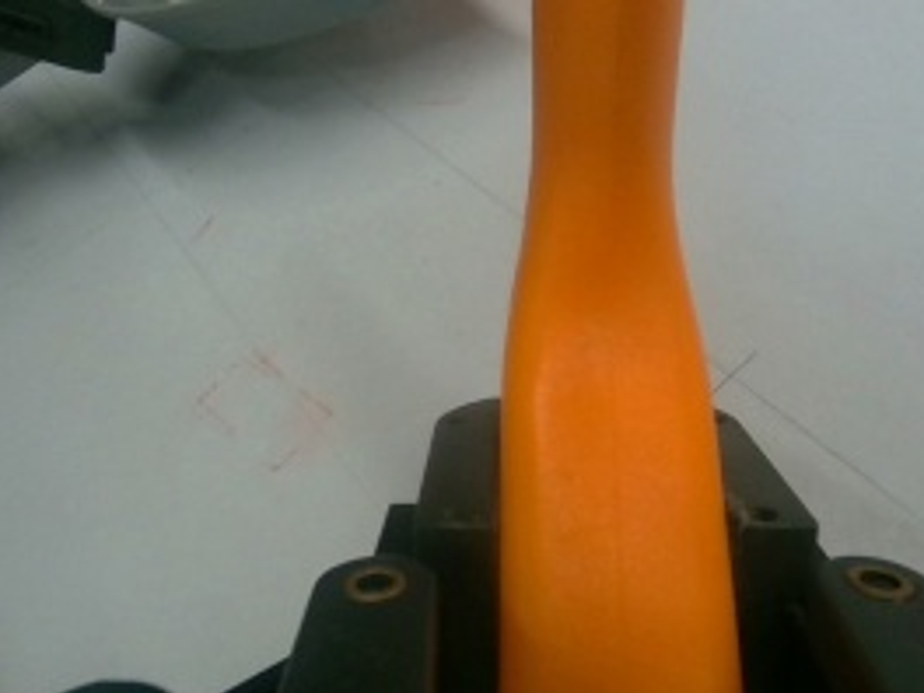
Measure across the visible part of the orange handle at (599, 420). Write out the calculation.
Real span ≈ 2.3 cm
Opposite edges: (502, 420), (712, 420)
Span in pixels = 712 − 502 = 210 px
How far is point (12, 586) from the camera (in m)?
0.21
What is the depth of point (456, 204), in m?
0.26
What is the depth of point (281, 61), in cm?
32.8
